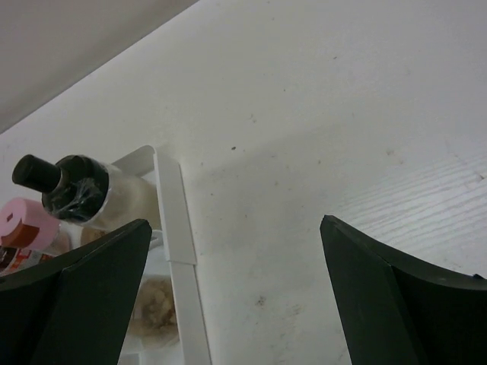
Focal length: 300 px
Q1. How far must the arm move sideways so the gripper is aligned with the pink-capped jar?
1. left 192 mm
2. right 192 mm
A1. 1

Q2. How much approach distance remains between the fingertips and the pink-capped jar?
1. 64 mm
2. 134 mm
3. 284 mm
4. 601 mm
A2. 1

